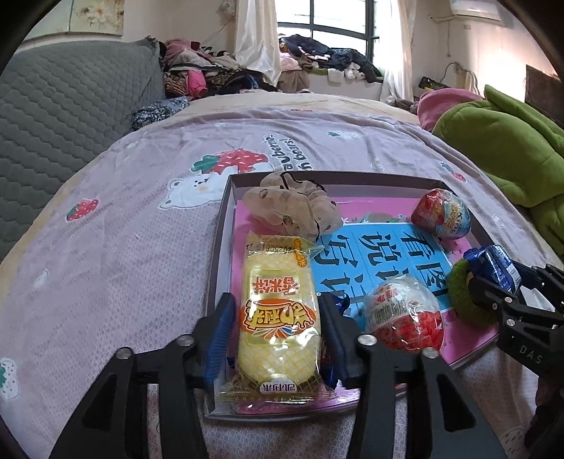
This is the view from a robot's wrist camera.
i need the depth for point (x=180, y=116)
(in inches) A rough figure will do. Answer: 29 in
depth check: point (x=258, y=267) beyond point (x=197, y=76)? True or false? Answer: false
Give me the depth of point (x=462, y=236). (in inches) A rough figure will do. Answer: 7 in
